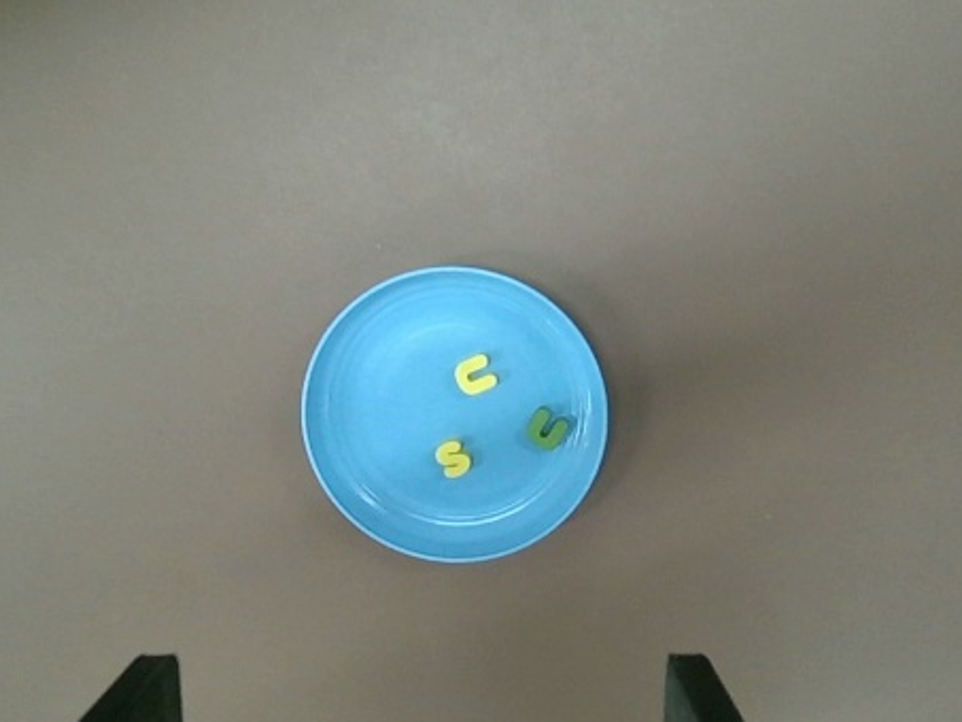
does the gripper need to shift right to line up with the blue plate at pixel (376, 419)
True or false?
false
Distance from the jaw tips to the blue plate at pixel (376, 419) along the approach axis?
38.8 cm
